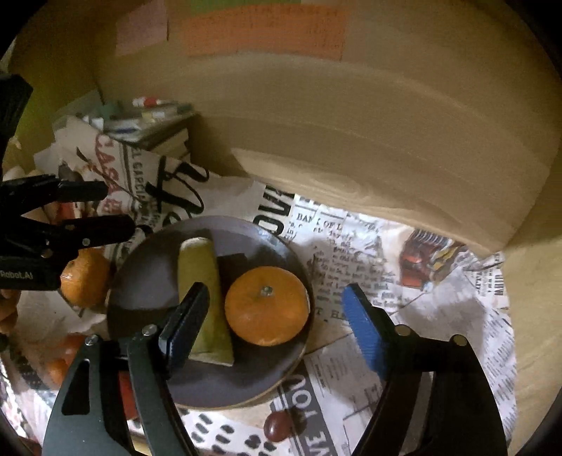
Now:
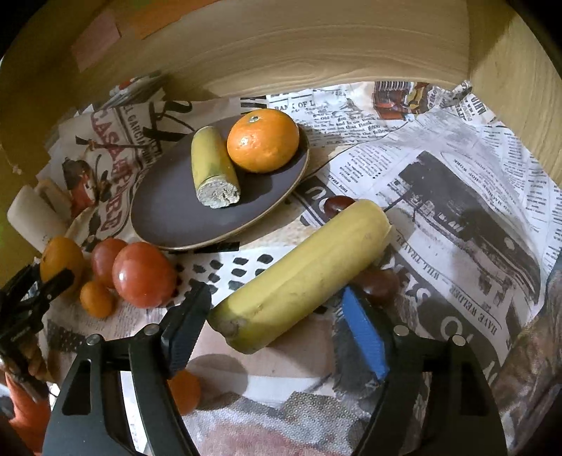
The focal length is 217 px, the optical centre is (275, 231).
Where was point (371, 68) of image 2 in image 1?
[418, 212]
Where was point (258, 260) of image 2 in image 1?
[221, 427]
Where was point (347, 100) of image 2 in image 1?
[376, 238]
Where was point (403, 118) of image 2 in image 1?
[421, 287]
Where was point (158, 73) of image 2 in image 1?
[189, 108]
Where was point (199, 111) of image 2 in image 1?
[215, 184]
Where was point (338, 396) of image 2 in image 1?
out of view
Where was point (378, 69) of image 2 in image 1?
[423, 216]
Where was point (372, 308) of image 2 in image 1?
on the gripper
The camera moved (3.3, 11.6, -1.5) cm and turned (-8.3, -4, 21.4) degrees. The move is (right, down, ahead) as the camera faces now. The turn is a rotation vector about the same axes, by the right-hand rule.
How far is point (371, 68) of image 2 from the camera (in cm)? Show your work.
Same point in image 1: (418, 212)
Lens distortion: too large to triangulate
Estimated depth ≈ 22.8 cm
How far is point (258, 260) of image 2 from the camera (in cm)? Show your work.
Same point in image 1: (221, 427)
Lens distortion: too large to triangulate
Estimated depth ≈ 14.6 cm
